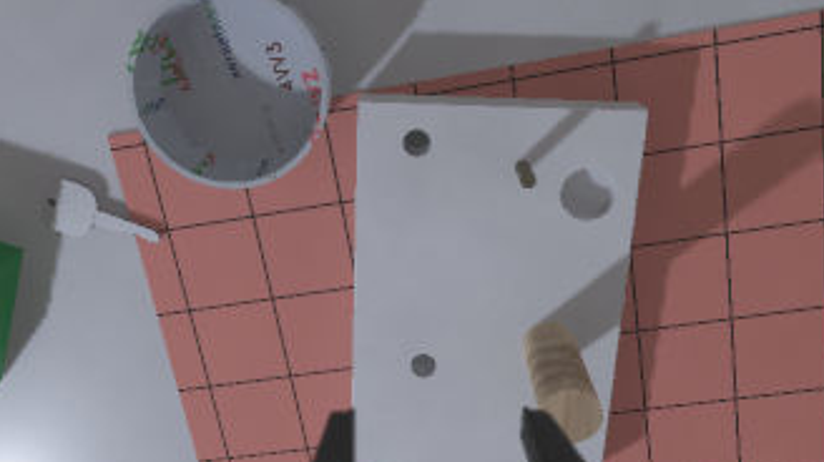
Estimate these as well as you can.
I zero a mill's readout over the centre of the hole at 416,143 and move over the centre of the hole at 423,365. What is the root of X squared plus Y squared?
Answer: ~9.3 centimeters.
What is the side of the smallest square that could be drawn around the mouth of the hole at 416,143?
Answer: ~1.0 centimeters.
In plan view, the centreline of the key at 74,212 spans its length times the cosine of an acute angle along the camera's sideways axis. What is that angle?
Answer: ~21 deg.
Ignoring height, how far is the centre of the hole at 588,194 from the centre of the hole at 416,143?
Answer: ~6.7 centimeters.
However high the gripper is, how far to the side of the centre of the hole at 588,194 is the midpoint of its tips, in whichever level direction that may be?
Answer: ~6.6 centimeters.
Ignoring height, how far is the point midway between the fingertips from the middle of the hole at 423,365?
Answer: ~10.4 centimeters.
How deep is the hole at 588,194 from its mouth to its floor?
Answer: ~0.9 centimeters.
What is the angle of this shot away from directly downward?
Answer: ~18 deg.
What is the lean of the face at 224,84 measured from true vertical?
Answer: ~90 deg.
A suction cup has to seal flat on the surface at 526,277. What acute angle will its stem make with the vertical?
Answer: ~0 deg.
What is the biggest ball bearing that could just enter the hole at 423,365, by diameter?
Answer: ~1.1 centimeters.
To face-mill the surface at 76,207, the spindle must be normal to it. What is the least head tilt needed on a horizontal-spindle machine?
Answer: ~90 deg.
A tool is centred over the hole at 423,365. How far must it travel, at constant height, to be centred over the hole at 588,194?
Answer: ~9.6 centimeters.
